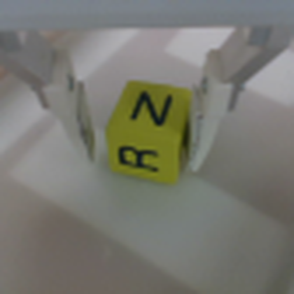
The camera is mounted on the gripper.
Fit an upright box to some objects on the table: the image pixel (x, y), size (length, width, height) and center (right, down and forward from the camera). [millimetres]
yellow letter cube: [148, 124], [37, 36, 36], [2, -6, 185] mm

